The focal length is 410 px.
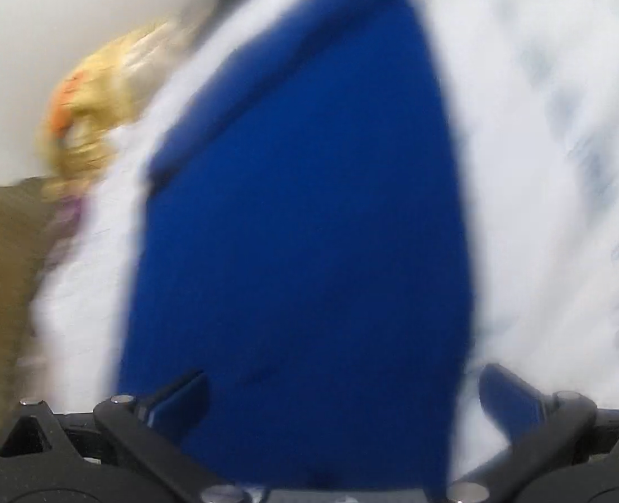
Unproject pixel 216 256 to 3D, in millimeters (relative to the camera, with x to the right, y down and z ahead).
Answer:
(-75, 4, 330)

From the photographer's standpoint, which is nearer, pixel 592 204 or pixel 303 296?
pixel 592 204

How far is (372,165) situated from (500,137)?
81 mm

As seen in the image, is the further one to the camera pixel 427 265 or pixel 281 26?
pixel 281 26

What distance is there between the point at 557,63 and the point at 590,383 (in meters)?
0.159

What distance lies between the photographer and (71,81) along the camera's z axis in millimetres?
1055

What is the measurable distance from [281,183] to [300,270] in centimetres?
8.4

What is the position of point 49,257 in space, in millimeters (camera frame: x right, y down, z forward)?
(-895, 7, 1236)

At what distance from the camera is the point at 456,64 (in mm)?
229

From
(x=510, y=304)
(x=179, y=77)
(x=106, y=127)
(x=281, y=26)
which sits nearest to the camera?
(x=510, y=304)

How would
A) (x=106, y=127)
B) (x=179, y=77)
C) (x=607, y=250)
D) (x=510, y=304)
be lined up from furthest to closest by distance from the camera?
(x=106, y=127) → (x=179, y=77) → (x=510, y=304) → (x=607, y=250)

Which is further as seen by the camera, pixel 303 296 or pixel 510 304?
pixel 303 296

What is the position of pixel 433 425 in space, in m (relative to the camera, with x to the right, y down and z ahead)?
(0.048, 0.067, 0.147)

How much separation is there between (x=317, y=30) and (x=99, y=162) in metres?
0.911

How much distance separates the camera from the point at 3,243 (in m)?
1.514

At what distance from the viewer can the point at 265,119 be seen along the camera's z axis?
37.7 centimetres

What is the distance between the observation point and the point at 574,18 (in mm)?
173

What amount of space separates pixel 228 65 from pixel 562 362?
59.7 cm

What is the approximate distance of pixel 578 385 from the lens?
0.115 metres

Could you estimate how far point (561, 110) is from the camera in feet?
0.534

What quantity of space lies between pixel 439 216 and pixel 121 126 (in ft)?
3.249

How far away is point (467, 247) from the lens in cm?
17.4

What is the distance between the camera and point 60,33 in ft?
6.146
